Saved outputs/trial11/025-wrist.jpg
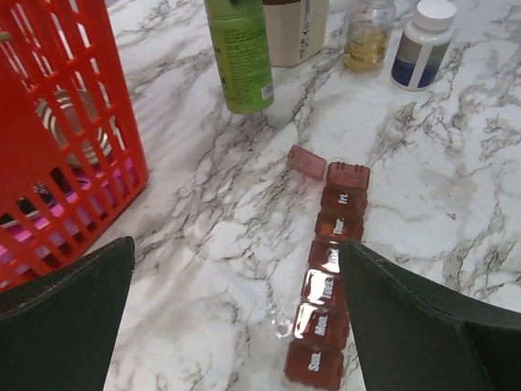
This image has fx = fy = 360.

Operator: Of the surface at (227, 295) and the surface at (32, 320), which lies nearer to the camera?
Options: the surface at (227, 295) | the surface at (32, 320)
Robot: the surface at (32, 320)
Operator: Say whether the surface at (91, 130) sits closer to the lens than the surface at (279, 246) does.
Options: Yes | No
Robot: Yes
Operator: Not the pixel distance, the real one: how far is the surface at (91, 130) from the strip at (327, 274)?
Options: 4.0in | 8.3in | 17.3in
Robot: 8.3in
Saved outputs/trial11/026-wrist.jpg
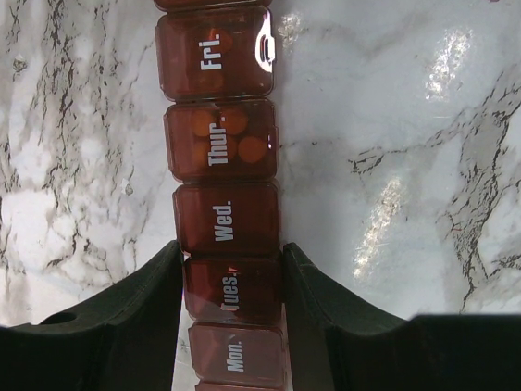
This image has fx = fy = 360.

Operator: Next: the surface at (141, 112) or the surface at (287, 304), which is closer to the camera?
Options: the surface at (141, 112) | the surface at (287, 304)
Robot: the surface at (287, 304)
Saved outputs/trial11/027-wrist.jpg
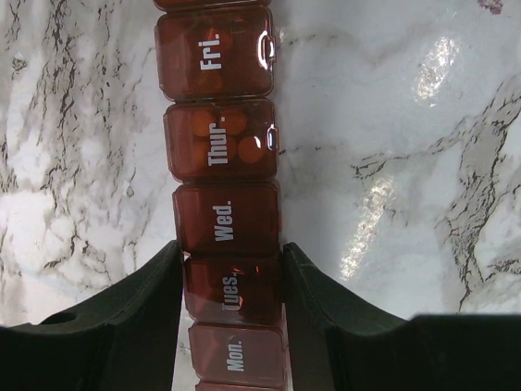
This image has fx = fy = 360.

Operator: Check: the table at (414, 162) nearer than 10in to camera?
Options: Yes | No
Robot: Yes
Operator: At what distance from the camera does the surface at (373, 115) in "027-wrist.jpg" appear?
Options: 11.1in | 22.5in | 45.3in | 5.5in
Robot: 5.5in
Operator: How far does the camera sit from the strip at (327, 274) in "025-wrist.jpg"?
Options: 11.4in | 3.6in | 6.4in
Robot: 11.4in
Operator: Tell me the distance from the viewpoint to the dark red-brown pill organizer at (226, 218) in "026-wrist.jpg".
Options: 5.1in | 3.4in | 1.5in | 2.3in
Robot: 5.1in
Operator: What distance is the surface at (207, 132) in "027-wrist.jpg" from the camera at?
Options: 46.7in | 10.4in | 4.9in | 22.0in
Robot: 4.9in
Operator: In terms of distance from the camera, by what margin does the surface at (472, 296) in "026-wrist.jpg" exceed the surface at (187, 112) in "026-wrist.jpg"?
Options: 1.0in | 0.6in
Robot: 1.0in
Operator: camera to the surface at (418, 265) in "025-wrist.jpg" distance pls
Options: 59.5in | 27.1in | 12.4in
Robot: 12.4in
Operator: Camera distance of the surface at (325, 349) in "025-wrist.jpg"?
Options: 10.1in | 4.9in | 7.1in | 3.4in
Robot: 10.1in
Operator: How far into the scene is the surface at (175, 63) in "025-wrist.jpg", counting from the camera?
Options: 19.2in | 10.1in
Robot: 19.2in
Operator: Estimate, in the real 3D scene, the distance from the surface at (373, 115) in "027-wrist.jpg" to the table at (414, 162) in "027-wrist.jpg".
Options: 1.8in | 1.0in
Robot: 1.0in
